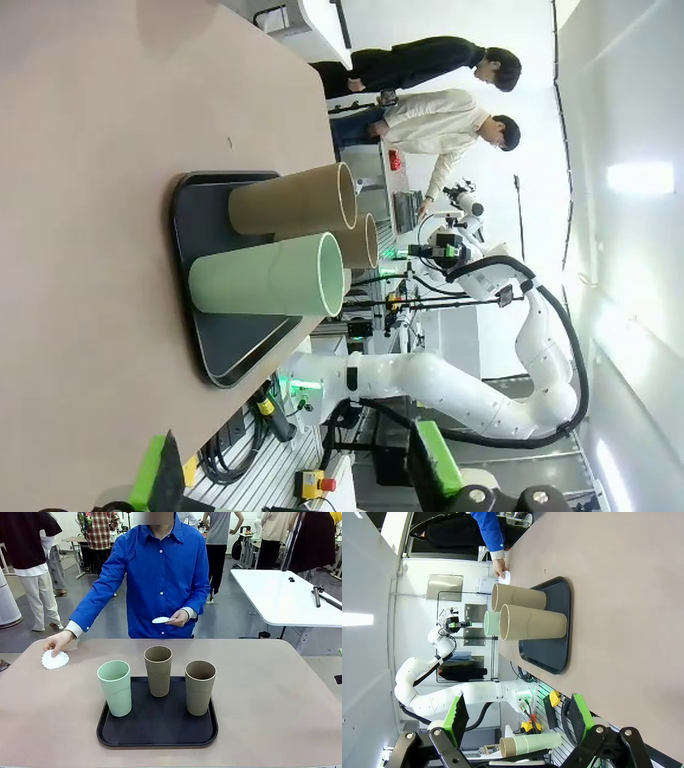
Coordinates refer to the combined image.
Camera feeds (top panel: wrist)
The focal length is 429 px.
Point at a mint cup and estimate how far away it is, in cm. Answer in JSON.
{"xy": [270, 275], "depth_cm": 42.0}
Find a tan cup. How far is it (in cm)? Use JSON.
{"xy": [292, 197], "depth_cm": 51.5}
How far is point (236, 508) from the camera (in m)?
0.78
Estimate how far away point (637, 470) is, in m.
2.30
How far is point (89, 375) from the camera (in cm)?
32.7
